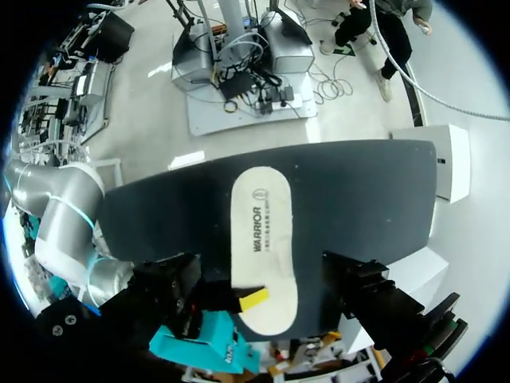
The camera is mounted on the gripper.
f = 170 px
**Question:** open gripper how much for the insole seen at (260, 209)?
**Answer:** approx. 2.7 inches

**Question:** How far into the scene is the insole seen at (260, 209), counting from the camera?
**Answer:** approx. 7.1 inches

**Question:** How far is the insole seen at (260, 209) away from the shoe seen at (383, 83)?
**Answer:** approx. 59.0 inches

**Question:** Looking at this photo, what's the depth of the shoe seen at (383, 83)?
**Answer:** approx. 33.0 inches

